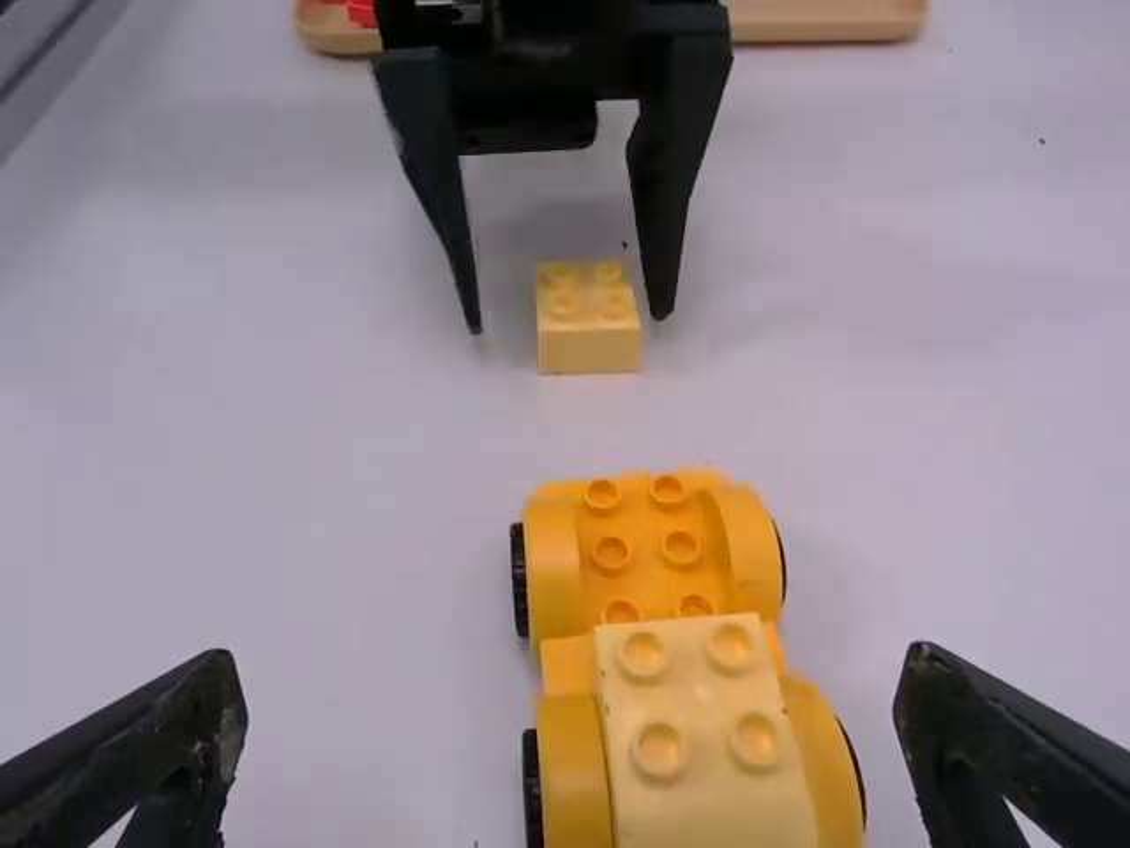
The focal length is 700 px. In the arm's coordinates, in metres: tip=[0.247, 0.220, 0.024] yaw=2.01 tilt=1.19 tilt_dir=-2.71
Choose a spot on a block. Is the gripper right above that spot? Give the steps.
Block: at (587, 301)
Going straight down, the gripper lands at: (566, 756)
Gap right in the picture ≈ 0.005 m
Gap up in the picture ≈ 0.141 m
Picture right, in the arm's axes = (cos(yaw), sin(yaw)) = (cos(2.01), sin(2.01)) = (-0.425, 0.905)
Picture up, in the arm's axes = (-sin(yaw), cos(yaw)) = (-0.905, -0.425)
Move = gap right × picture right + gap up × picture up = 0.005 × (-0.425, 0.905) + 0.141 × (-0.905, -0.425) = (-0.130, -0.055) m
Goal = tip + move = (0.247, 0.220) + (-0.130, -0.055) = (0.117, 0.165) m
Length of the move = √((-0.130)² + (-0.055)²) = 0.141 m
Lined up (within 0.02 m)? 0.141 ≥ 0.02, so no
